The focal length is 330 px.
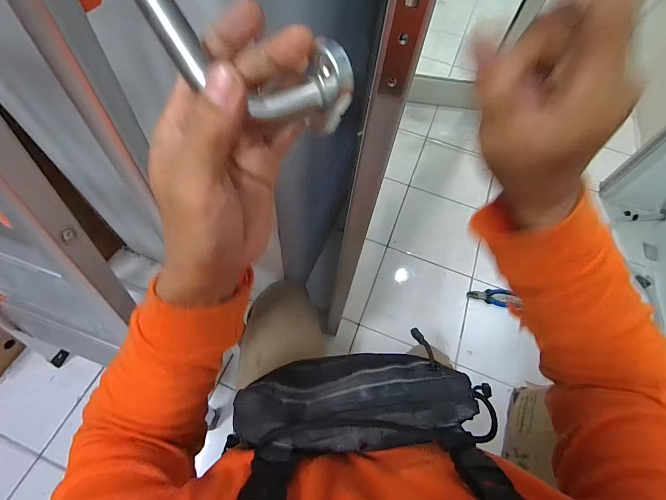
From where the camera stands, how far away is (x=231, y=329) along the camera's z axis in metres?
0.277

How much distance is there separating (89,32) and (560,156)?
32.1cm

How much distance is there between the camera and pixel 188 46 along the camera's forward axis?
0.173 m

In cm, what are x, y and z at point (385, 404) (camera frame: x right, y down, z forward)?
(4.9, 14.6, 31.4)

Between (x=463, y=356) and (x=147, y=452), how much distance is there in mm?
894

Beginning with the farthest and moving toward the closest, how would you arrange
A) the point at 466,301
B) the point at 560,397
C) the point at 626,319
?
the point at 466,301 → the point at 560,397 → the point at 626,319

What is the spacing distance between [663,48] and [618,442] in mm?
1965

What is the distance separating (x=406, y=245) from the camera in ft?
3.753

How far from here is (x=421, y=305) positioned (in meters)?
1.045

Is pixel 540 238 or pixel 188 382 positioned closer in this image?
pixel 540 238

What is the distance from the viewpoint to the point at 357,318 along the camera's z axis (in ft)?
3.306

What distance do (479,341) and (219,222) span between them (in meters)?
0.980

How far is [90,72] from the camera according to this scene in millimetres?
249

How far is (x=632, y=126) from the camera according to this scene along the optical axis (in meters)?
1.476

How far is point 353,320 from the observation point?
1.004m

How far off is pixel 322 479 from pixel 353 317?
0.754m

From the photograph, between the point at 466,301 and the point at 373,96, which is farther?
the point at 466,301

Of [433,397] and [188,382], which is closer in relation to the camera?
[188,382]

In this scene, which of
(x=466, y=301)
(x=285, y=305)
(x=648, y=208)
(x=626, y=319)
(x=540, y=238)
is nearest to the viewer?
(x=540, y=238)

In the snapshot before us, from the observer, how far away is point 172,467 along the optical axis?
277 mm

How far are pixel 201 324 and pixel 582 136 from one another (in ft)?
0.857

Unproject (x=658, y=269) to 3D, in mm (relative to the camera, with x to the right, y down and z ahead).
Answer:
(1216, 73, 1247)

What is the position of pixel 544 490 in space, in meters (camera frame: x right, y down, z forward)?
(0.156, 0.177, 0.244)
